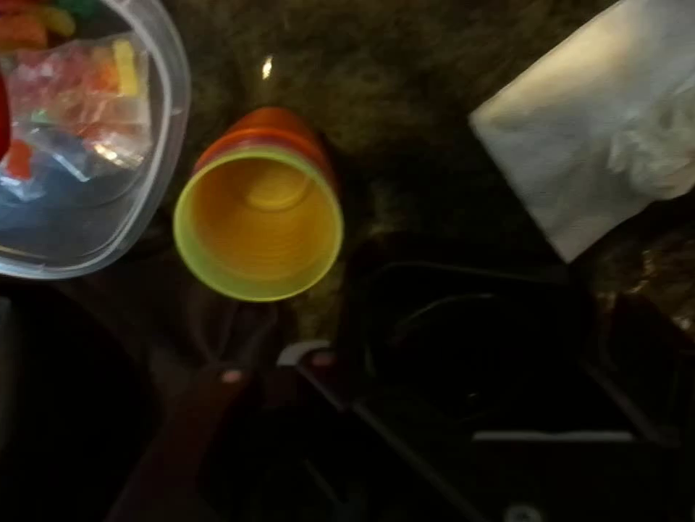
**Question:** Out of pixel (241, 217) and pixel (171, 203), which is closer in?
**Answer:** pixel (241, 217)

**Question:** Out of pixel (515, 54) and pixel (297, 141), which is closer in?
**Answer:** pixel (297, 141)

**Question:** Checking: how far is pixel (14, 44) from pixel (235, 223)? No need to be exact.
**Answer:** around 0.15 metres

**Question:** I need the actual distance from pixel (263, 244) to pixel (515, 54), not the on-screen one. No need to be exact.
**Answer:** around 0.20 metres

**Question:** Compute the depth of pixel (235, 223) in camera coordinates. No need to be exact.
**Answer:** around 0.30 metres

